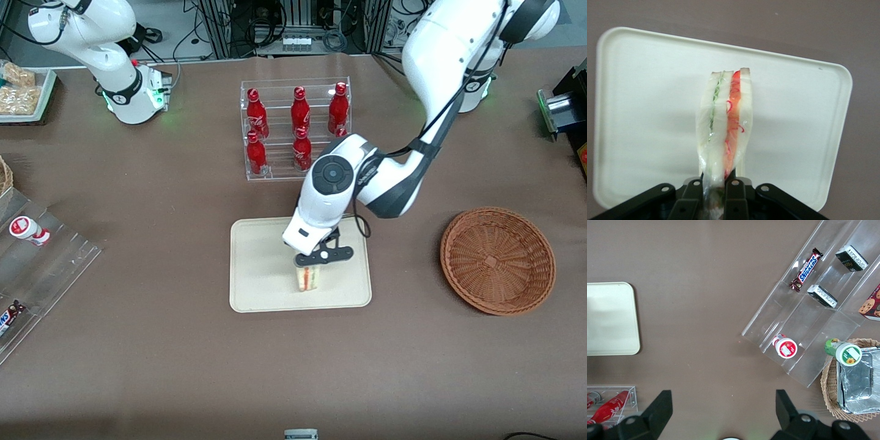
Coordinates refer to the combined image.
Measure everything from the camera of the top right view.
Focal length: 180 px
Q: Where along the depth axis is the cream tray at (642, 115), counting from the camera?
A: 26.0 centimetres.
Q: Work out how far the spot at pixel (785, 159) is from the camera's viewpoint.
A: 30.2 centimetres.
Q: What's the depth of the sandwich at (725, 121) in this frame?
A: 14.0 centimetres.
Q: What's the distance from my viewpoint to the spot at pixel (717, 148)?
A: 13.1 centimetres.
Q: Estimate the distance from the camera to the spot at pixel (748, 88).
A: 16.2 centimetres.
